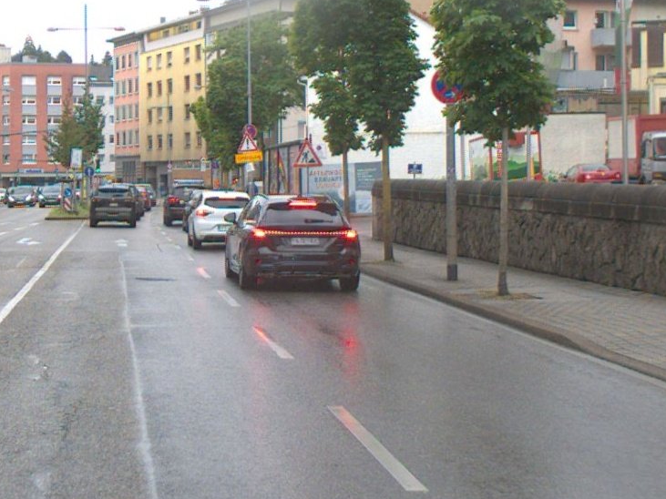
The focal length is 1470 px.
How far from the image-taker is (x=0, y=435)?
30.7ft

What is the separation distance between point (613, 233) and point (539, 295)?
1.39 metres

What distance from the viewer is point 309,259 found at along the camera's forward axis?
22.2 meters

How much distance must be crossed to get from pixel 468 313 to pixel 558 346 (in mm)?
4091

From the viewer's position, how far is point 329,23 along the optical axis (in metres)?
28.9

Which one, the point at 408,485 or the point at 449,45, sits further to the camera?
the point at 449,45

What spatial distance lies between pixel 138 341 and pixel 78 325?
1746mm

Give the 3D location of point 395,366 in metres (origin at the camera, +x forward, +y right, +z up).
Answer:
(13.64, 0.56, -1.01)

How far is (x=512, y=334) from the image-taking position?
55.9ft

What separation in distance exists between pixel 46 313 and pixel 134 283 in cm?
643

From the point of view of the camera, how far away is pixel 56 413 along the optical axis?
10233mm

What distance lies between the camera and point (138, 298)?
834 inches

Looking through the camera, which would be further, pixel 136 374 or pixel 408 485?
pixel 136 374

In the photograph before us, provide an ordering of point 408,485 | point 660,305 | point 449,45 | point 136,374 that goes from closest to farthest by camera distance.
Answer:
point 408,485
point 136,374
point 660,305
point 449,45

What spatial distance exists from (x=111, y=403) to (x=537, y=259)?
15683 mm

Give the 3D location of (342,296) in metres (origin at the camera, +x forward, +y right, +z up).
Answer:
(22.34, 0.12, -0.66)

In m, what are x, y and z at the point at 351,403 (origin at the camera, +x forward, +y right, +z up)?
(11.30, 0.13, -1.11)

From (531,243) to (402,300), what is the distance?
5.18 m

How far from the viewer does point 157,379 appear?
1229 cm

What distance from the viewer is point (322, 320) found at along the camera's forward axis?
18.3 metres

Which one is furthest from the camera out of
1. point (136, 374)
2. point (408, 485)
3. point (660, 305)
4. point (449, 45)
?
point (449, 45)

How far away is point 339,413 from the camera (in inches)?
421
